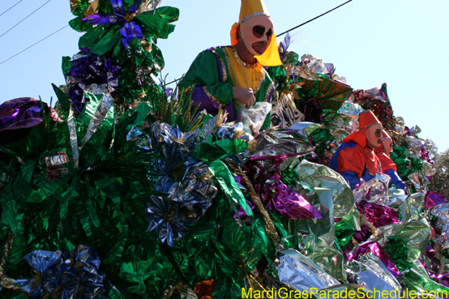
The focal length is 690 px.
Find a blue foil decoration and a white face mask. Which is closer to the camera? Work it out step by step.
Blue foil decoration: at (177, 185), depth ≈ 318.0 cm
White face mask: at (257, 33), depth ≈ 486.4 cm
Compare the depths: 318.0 < 486.4
Closer to the camera: blue foil decoration
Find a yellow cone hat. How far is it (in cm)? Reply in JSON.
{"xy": [252, 11], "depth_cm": 490.3}
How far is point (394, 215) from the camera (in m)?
4.325
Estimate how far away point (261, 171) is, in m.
3.573
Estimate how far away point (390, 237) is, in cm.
417.8
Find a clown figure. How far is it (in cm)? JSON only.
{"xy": [237, 65], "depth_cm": 490.9}
